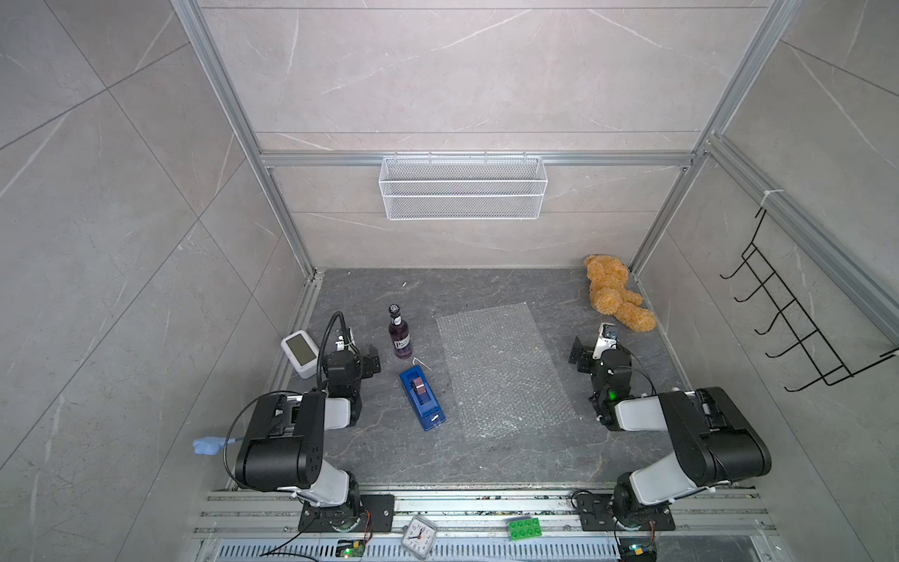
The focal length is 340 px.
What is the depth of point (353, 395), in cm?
74.7
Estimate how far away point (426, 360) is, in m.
1.005
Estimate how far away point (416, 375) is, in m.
0.897
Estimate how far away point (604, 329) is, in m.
0.818
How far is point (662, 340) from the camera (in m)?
1.103
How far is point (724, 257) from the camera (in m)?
0.871
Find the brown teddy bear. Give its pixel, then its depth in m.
(611, 297), 0.949 m
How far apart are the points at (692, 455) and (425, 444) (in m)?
0.573
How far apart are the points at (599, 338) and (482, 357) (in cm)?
32.5
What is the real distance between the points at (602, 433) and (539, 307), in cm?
41.8
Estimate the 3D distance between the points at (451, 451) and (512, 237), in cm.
70.2
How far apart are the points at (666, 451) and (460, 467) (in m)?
0.510
